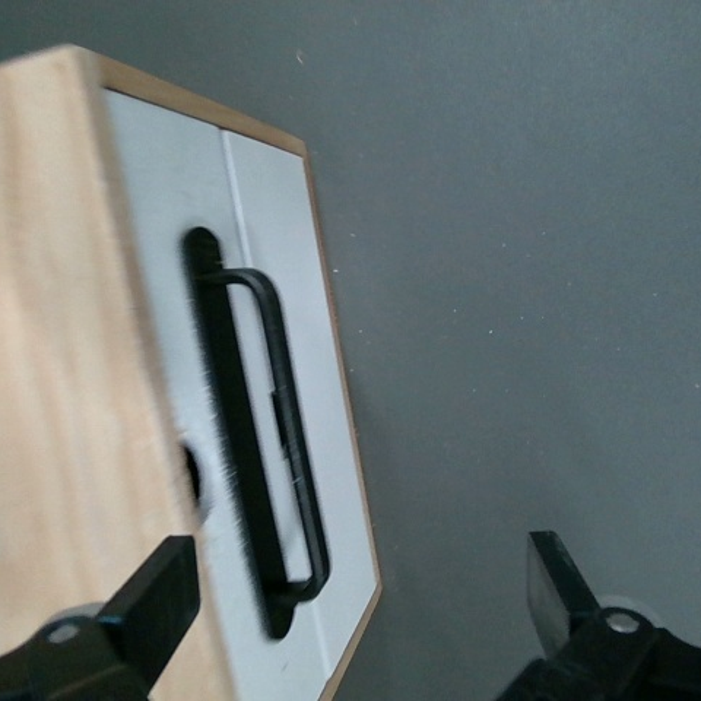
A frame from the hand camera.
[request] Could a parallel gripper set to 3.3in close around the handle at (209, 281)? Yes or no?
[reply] Yes.
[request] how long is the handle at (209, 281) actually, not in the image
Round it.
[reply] 6in.
